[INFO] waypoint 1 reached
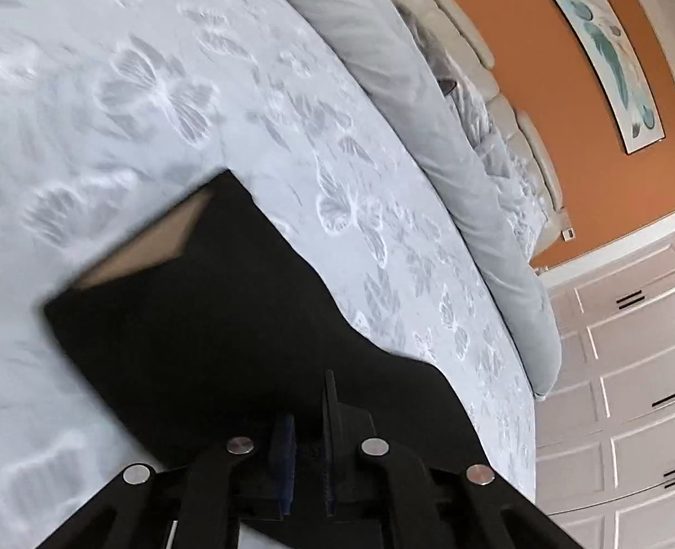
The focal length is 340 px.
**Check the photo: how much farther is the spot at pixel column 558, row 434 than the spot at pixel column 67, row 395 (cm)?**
That's about 130.7 cm.

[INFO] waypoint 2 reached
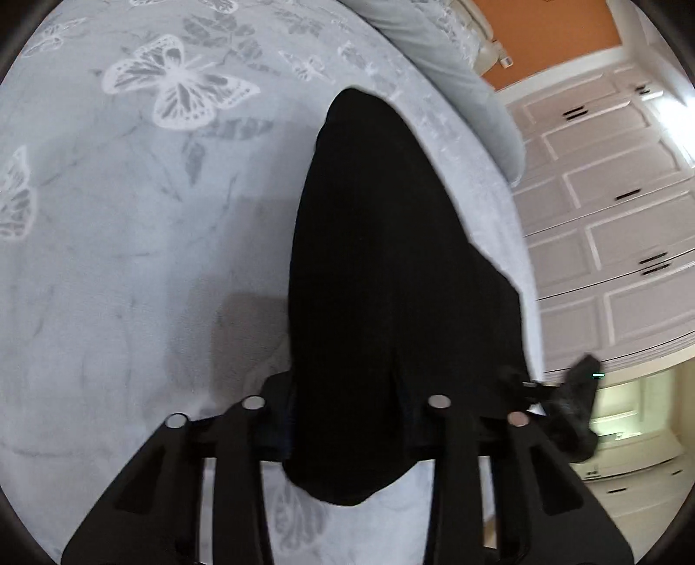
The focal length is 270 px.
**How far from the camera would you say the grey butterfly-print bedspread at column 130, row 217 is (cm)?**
Roughly 9.1 cm.

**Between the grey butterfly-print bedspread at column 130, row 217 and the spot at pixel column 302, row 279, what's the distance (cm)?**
Best guess: 8.9 cm.

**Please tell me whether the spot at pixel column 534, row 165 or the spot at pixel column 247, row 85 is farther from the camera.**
The spot at pixel column 534, row 165 is further.

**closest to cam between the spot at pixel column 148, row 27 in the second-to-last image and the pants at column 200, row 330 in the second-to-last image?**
That would be the pants at column 200, row 330 in the second-to-last image.

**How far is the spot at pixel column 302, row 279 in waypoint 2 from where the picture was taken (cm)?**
It's roughly 11.7 cm from the lens.

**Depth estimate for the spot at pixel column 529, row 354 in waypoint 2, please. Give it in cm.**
Maybe 49.9 cm.

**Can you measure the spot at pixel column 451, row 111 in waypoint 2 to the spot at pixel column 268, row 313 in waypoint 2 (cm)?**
My estimate is 77.4 cm.

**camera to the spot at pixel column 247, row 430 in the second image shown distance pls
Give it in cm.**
Depth: 6.3 cm.

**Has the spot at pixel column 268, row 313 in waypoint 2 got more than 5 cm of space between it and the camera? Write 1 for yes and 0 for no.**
1

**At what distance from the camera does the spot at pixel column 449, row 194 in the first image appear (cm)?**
I'd estimate 86.0 cm.

